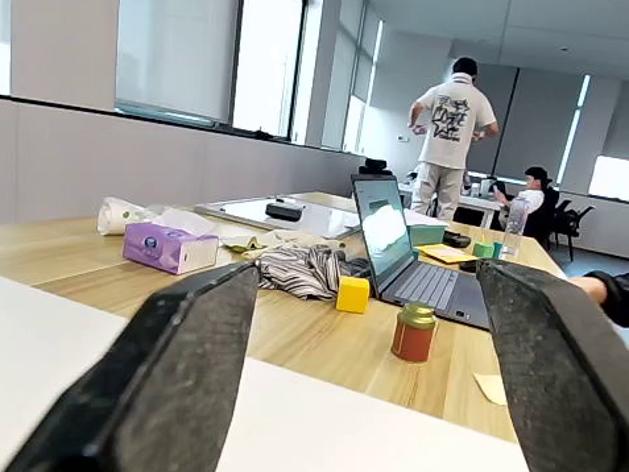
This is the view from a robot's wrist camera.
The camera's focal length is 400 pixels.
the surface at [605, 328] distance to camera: 0.057 metres.
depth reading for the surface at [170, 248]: 0.715 metres.
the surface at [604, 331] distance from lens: 0.057 metres.
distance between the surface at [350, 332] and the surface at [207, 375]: 0.524 metres.
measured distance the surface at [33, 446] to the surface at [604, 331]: 0.082 metres.
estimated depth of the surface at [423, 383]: 0.467 metres.
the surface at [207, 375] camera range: 0.074 metres.
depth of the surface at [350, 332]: 0.579 metres.
